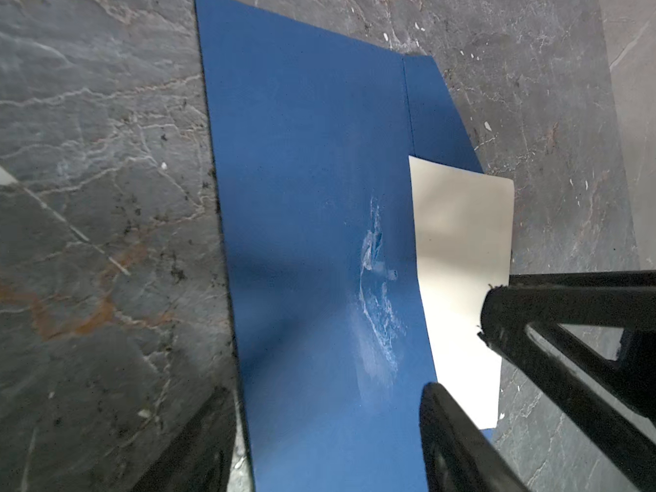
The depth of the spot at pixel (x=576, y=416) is 10.0 cm.
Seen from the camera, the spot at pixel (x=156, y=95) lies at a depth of 10.0 cm.
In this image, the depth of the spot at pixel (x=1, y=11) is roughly 8.0 cm.
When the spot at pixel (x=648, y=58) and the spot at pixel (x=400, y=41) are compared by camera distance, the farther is the spot at pixel (x=648, y=58).
